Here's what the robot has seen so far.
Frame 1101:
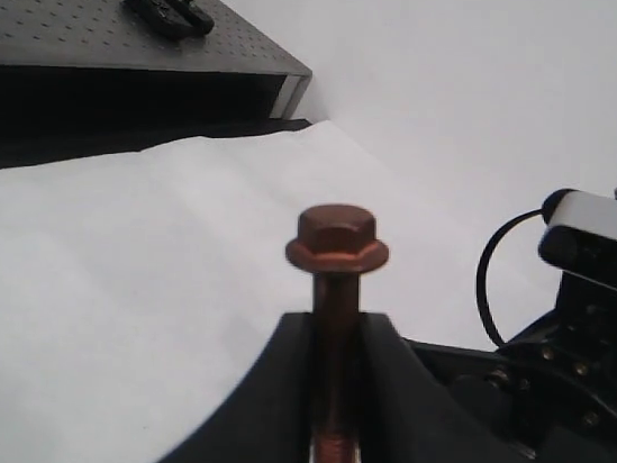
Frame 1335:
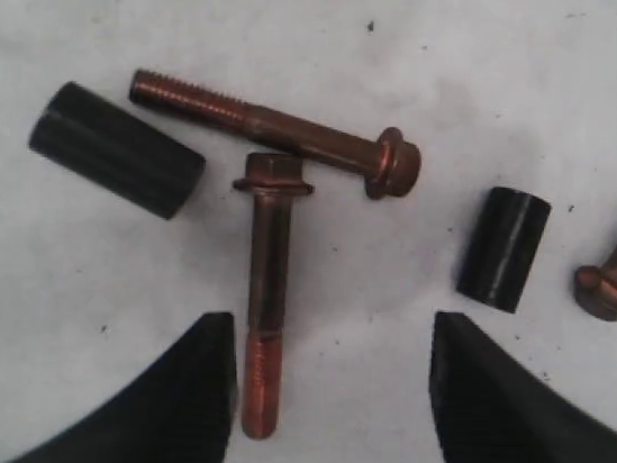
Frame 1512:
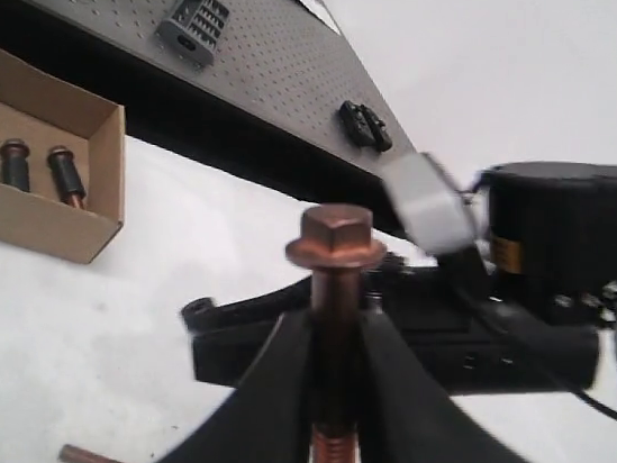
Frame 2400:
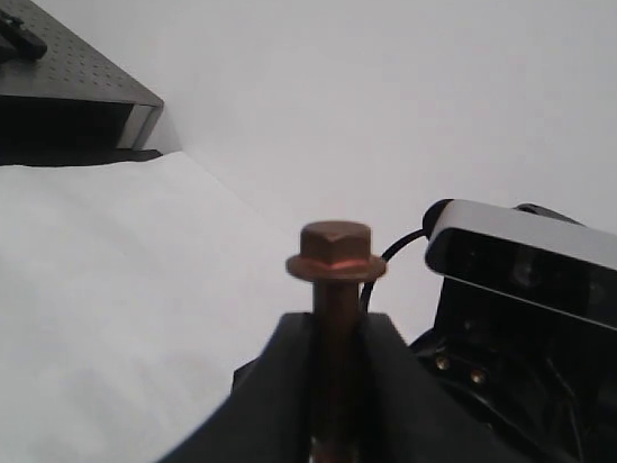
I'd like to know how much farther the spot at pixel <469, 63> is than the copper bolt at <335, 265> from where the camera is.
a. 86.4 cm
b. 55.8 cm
b. 55.8 cm
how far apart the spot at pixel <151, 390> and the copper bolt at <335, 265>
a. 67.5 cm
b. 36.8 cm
b. 36.8 cm
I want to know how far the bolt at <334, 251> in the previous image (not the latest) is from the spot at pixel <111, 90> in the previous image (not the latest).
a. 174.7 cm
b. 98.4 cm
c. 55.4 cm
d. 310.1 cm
c. 55.4 cm
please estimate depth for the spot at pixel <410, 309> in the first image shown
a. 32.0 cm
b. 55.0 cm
b. 55.0 cm
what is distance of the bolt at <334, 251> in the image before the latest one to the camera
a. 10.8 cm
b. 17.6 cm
a. 10.8 cm
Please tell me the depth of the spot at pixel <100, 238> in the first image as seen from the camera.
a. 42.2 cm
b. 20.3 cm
a. 42.2 cm
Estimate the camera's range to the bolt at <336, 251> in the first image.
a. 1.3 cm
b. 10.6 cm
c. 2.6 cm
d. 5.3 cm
b. 10.6 cm
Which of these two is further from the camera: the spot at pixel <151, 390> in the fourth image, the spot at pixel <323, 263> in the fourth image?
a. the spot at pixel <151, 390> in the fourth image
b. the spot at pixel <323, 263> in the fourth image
a. the spot at pixel <151, 390> in the fourth image
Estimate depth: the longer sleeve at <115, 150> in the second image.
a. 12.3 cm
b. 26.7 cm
a. 12.3 cm
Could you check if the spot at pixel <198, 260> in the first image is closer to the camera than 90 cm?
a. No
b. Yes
b. Yes
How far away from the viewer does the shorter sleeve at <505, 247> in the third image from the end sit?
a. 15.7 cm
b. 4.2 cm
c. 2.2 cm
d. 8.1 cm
a. 15.7 cm
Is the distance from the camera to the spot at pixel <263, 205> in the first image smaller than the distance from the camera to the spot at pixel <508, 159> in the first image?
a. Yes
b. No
a. Yes
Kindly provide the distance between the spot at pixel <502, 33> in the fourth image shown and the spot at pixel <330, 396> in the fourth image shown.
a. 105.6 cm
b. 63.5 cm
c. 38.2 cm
b. 63.5 cm
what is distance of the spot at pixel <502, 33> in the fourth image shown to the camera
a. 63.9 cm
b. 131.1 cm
a. 63.9 cm
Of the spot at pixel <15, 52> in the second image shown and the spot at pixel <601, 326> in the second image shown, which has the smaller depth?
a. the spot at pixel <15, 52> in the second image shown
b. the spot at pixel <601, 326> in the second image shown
a. the spot at pixel <15, 52> in the second image shown
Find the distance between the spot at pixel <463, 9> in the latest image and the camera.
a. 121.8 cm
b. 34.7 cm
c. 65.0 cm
c. 65.0 cm
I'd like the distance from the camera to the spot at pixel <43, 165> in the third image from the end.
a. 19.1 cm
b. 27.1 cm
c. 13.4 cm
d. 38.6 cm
c. 13.4 cm
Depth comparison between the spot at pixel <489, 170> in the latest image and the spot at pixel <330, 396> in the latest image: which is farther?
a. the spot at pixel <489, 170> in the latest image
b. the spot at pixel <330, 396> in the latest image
a. the spot at pixel <489, 170> in the latest image
